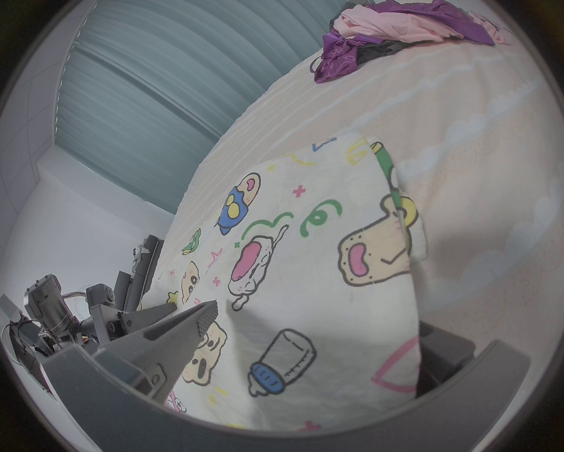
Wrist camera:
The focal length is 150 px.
The depth of pixel 160,186 exceeds that of pixel 214,113 by 52.3 cm.
Seen from the camera, pixel 315,102 lies at a depth of 20.3 cm.
Pixel 215,117 lies at a distance from pixel 335,97 of about 148.6 cm.
Pixel 215,117 appears at a camera distance of 117.6 cm.
Pixel 411,166 appears at a camera distance of 7.4 cm.
The range from the camera to pixel 335,97 is 17.0 cm.
